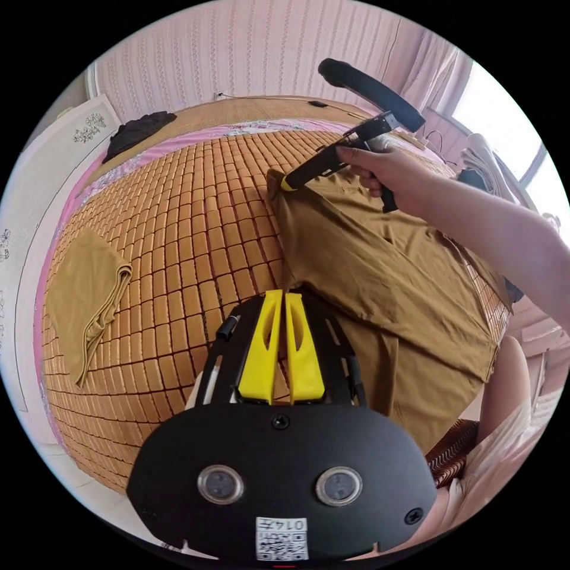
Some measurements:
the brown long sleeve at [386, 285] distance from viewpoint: 24 cm
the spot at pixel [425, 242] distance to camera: 30 cm
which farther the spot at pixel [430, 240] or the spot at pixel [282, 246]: The spot at pixel [430, 240]
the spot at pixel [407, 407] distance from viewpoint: 18 cm
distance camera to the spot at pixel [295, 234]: 26 cm
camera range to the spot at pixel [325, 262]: 24 cm
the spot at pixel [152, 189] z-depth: 29 cm
